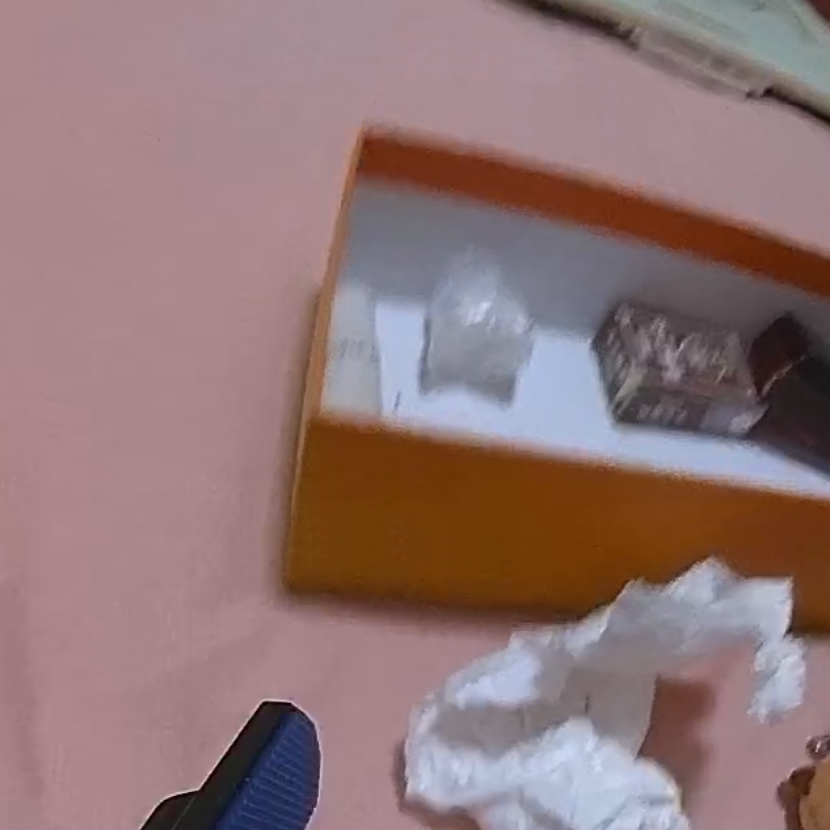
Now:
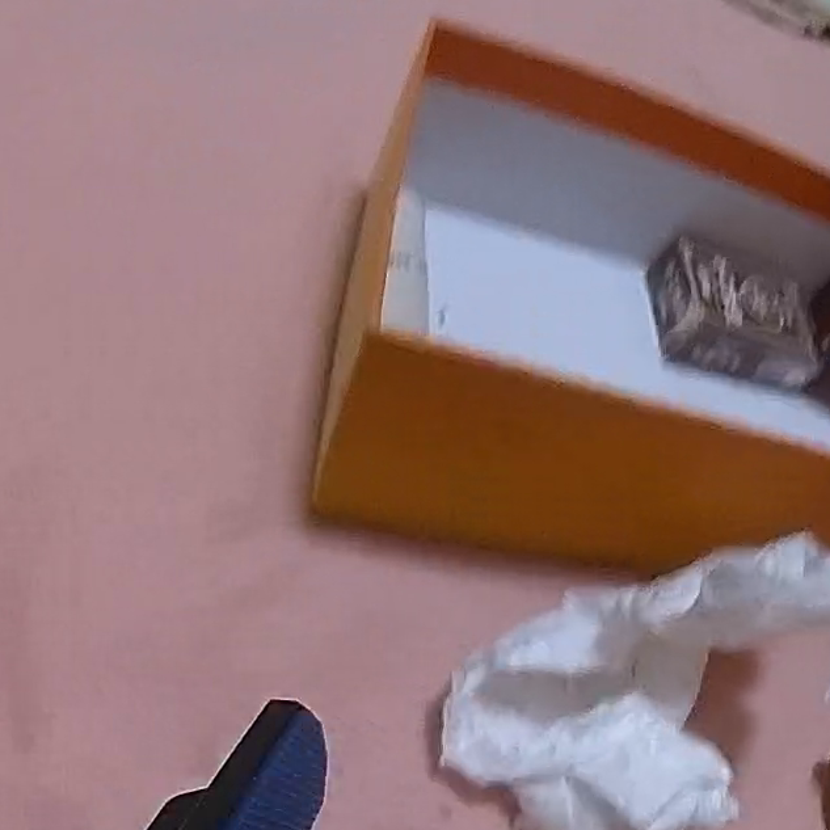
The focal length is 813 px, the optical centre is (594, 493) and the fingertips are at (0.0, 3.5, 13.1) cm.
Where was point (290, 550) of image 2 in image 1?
[264, 615]
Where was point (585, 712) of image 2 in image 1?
[532, 740]
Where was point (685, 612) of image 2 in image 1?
[598, 640]
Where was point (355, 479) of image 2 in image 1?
[320, 550]
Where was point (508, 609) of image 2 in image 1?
[462, 654]
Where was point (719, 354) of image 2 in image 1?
[664, 411]
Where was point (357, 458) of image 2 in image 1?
[320, 531]
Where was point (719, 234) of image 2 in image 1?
[656, 298]
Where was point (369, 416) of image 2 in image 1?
[328, 494]
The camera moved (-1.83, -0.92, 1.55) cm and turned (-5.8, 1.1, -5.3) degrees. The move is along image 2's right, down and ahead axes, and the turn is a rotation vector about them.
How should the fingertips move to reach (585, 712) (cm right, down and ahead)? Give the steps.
Same point in image 1: (532, 740)
Lens distortion: small
With the camera's turn undone = (532, 740) rotated by (5.8, -1.1, 5.3) degrees = (500, 646)
Parallax in x = 500 − 585 = -85 px
Pixels from centre = 500 − 594 = -94 px
Depth = (focal length × move right − pixels from centre × move ahead) / parallax = (813 × (-1.83) − (-94) × 1.55) / (-85) = (-1487.79 − (-145.7)) / (-85) = -1342.09 / (-85) = 15.8 cm
Right of the camera = (x − centre x) × depth / focal length = (585 − 594) × 15.8 / 813 = -0.2 cm
Down from the camera = (y − centre y) × depth / focal length = (712 − 493) × 15.8 / 813 = 4.3 cm
From the fingertips = (right, down, depth) − fingertips = (-0.2, 4.3, 15.8) − (0.0, 3.5, 13.1) = (-0.2, 0.8, 2.7) cm
Would closing now pinch that exact spot? no
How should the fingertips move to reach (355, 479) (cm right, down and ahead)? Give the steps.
Same point in image 1: (320, 550)
Lens distortion: too large to triangulate
Estimated depth ≈ 16.3 cm
Right of the camera = (x − centre x) × depth / focal length = (355 − 594) × 16.3 / 813 = -4.8 cm
Down from the camera = (y − centre y) × depth / focal length = (479 − 493) × 16.3 / 813 = -0.3 cm
From the fingertips = (right, down, depth) − fingertips = (-4.8, -0.3, 16.3) − (0.0, 3.5, 13.1) = (-4.8, -3.8, 3.2) cm
Would closing now pinch that exact spot? no
